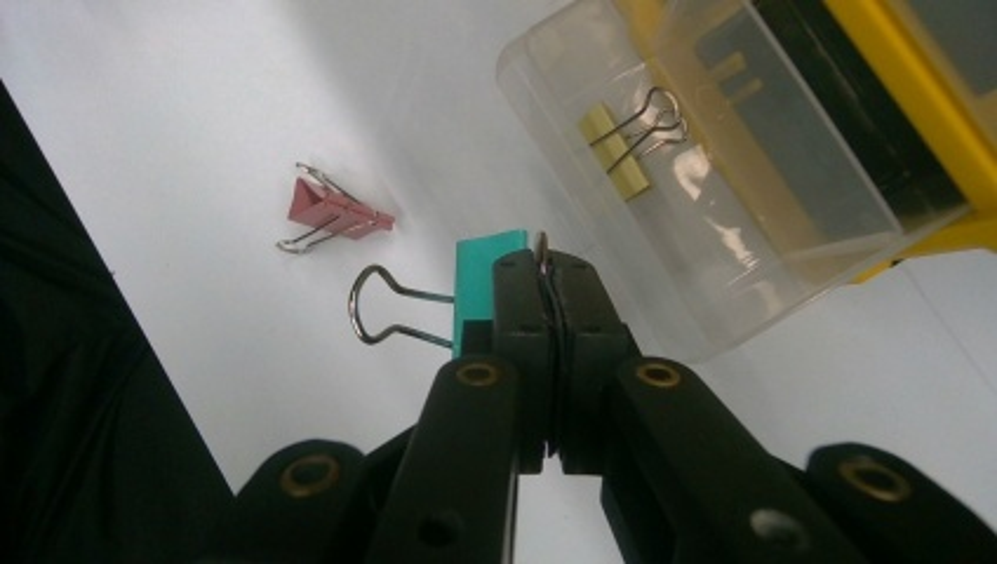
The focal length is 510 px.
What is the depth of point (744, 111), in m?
0.204
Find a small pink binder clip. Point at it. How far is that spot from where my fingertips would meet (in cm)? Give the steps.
Where the fingertips would meet: pixel (537, 311), depth ≈ 11.2 cm
Small pink binder clip: pixel (328, 210), depth ≈ 22.4 cm
Ahead = object depth - fingertip depth = 22.4 - 11.2 = 11.2 cm
Right of the fingertips ≈ -8.3 cm
Down from the fingertips ≈ -3.8 cm
Total distance = √(ahead² + right² + down²) = √(11.2² + (-8.3)² + (-3.8)²) = 14.4 cm
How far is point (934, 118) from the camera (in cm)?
14.1
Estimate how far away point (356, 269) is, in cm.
26.4
